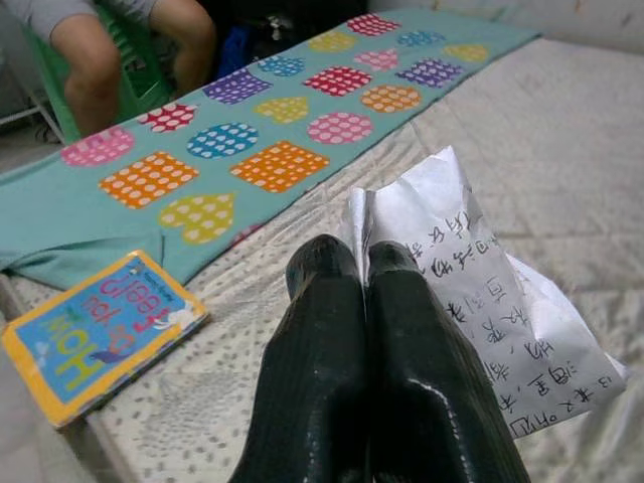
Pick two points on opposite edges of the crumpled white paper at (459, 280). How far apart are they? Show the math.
True span ≈ 7.6 cm
Endpoints: (385, 187), (568, 418)
Apparent span = √((568 - 385)² + (418 - 187)²) = 295 px
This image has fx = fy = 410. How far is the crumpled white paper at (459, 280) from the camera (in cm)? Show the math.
Distance from the camera = focal length · true span / apparent span = 410 · 7.6 / 295 = 10.6 cm
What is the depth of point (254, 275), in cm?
53.3
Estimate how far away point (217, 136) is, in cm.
80.0
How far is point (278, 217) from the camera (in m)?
0.613
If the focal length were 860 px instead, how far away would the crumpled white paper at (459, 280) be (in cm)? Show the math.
Distance from the camera = focal length · true span / apparent span = 860 · 7.6 / 295 = 22.2 cm
